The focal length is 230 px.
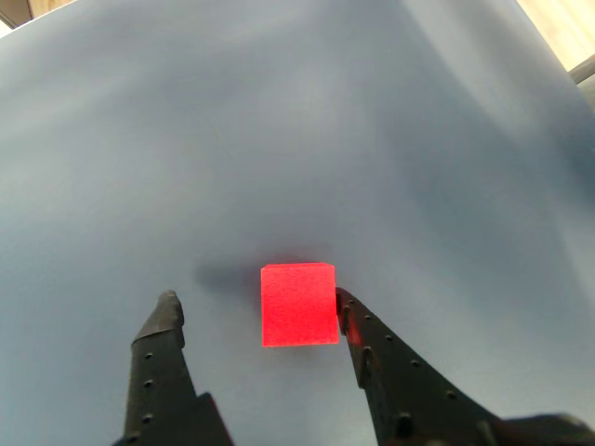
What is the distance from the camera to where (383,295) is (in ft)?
0.462

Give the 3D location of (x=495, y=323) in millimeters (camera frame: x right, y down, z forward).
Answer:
(125, 62, 139)

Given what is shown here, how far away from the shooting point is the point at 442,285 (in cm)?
14.1

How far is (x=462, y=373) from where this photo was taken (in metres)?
0.136

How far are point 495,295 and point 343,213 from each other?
0.106 metres

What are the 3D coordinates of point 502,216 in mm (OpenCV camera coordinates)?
(136, -4, 146)

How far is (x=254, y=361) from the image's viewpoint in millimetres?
137

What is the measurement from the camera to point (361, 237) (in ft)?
0.475

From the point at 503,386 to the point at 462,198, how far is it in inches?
4.56

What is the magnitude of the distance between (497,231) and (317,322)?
0.430 ft

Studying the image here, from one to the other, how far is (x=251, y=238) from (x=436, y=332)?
0.416 ft

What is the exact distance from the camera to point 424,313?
140mm

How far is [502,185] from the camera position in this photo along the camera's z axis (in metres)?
0.148

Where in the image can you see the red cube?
[299,303]

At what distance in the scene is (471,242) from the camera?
144 millimetres
